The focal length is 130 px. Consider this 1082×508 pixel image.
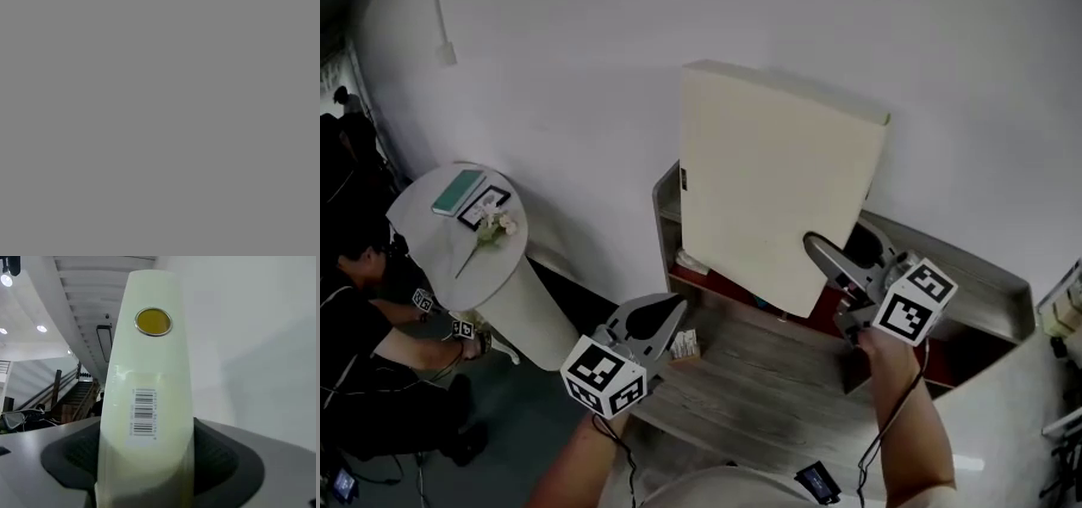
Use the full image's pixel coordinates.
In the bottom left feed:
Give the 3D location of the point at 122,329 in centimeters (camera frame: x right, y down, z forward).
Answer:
(-3.2, -4.7, 10.6)

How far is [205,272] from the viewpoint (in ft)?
1.07

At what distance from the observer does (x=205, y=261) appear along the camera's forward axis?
1.015ft

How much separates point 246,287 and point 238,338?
123 mm

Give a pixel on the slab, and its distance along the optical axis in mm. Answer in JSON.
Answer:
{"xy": [144, 395], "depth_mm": 102}

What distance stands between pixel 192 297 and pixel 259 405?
1.472 ft

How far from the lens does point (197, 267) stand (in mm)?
364

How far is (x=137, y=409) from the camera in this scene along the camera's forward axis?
0.10m

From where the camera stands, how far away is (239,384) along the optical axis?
280 millimetres

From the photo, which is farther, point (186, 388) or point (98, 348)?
point (98, 348)

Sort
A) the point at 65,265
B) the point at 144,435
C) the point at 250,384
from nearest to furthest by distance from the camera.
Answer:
the point at 144,435
the point at 250,384
the point at 65,265

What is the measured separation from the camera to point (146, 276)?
0.11 metres

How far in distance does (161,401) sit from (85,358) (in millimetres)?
3435

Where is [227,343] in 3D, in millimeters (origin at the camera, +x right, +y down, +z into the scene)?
(185, -94, 302)

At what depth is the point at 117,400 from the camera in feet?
0.33

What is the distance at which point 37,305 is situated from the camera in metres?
2.30

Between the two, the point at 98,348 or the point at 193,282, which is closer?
the point at 193,282

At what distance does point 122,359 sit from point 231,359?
29.4cm
